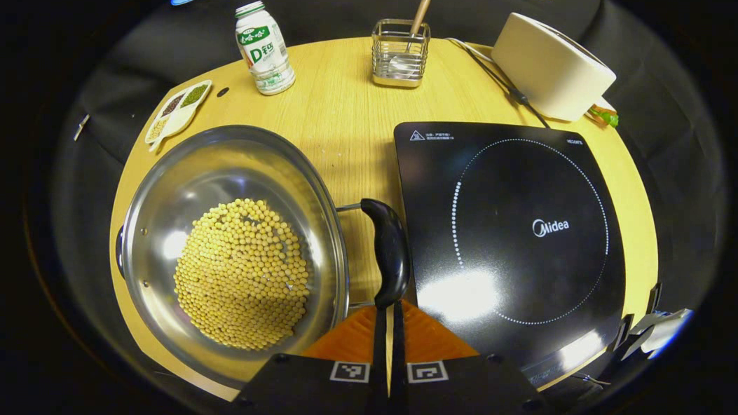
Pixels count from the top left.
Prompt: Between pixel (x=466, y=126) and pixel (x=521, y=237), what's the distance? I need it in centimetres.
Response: About 13.0 centimetres apart.

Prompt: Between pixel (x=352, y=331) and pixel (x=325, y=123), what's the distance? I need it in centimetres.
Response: About 26.4 centimetres apart.

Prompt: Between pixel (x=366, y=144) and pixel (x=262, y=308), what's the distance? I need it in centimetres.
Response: About 23.3 centimetres apart.

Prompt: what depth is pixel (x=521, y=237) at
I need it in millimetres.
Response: About 155 millimetres from the camera.

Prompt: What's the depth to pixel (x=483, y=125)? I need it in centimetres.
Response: The camera is 19.3 centimetres from pixel (x=483, y=125).

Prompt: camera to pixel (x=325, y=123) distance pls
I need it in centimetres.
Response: It's about 27.0 centimetres away.

